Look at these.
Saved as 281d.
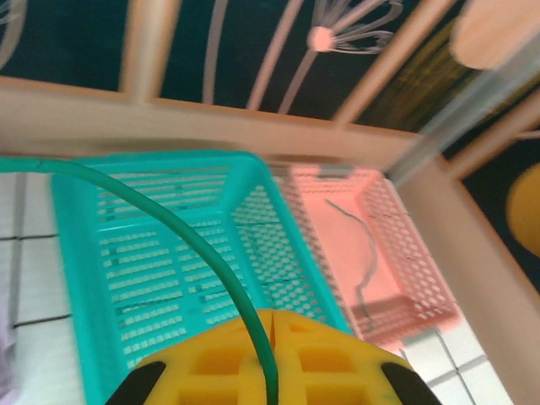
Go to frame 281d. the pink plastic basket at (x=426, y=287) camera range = 21.7 inches
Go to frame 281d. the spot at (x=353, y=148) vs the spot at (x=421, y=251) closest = The spot at (x=421, y=251)
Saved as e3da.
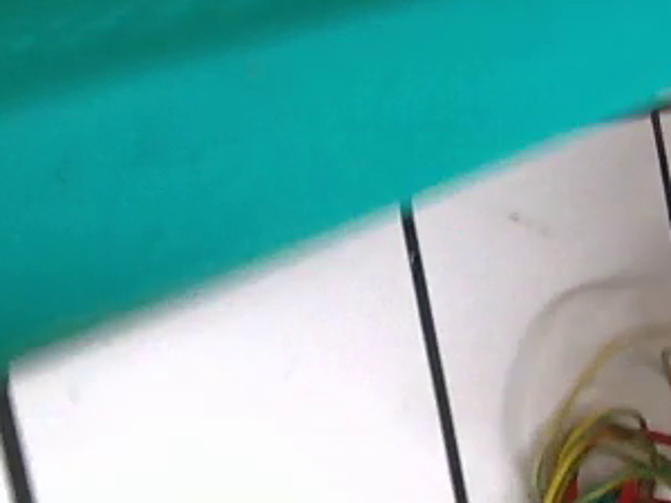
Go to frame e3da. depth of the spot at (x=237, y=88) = 2.3 inches
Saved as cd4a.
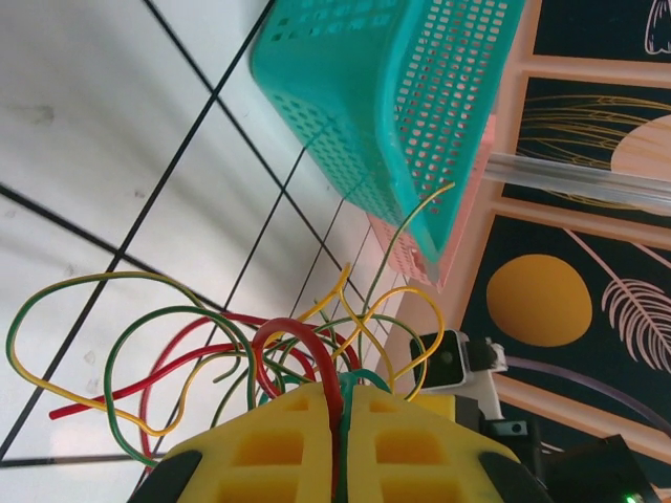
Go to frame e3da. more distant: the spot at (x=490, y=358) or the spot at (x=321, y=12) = The spot at (x=490, y=358)
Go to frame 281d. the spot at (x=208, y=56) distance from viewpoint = 16.3 inches
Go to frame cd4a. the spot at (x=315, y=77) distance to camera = 8.2 inches
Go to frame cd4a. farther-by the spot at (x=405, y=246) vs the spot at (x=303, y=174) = 6.5 inches
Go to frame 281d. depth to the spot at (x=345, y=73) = 20.1 inches
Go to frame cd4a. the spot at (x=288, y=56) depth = 8.7 inches
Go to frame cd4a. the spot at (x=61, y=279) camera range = 7.0 inches
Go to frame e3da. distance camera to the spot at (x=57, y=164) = 2.0 inches
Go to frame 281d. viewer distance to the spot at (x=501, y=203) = 24.7 inches
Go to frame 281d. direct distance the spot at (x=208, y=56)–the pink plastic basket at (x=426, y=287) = 19.1 inches
